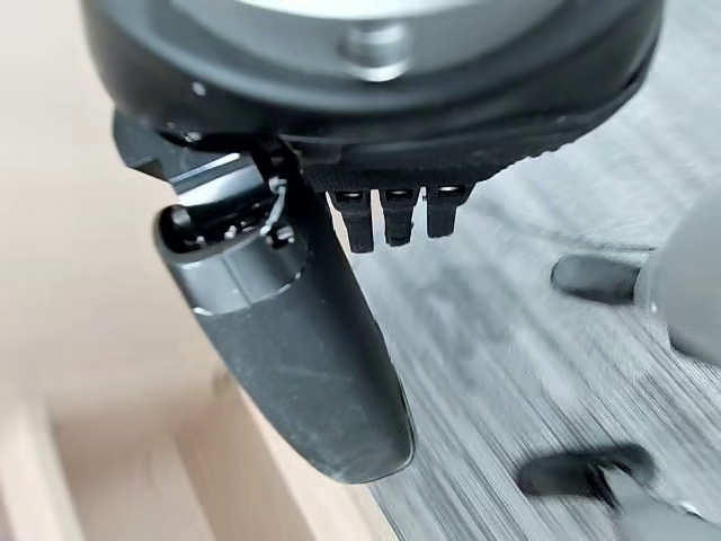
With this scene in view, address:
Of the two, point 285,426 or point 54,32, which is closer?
point 285,426

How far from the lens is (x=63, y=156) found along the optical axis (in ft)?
0.51

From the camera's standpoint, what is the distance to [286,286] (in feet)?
0.20

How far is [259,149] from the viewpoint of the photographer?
0.06 metres

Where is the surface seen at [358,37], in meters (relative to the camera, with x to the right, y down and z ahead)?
(0.000, -0.031, 0.044)

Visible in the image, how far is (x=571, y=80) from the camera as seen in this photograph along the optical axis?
51mm

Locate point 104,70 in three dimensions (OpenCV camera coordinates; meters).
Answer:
(-0.040, -0.033, 0.053)

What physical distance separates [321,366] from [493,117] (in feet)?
0.18

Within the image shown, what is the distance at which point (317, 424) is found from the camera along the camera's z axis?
0.267 ft

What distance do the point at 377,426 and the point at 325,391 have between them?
0.066 ft

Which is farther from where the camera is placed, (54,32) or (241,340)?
(54,32)

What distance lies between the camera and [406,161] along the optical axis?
2.39 inches

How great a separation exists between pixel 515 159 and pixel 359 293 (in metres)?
0.04

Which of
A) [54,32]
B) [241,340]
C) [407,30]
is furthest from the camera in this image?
[54,32]

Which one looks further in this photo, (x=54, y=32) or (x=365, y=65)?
(x=54, y=32)

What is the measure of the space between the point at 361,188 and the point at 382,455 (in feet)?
0.23

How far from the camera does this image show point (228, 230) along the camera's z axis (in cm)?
6.1

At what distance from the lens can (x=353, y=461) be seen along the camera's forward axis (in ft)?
0.30

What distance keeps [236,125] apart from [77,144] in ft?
0.51

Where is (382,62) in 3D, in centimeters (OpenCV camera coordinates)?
(0.3, -2.9, 4.4)

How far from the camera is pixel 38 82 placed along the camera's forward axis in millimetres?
138

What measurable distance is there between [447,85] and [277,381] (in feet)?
0.20

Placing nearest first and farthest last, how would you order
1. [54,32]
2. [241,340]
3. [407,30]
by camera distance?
[407,30]
[241,340]
[54,32]
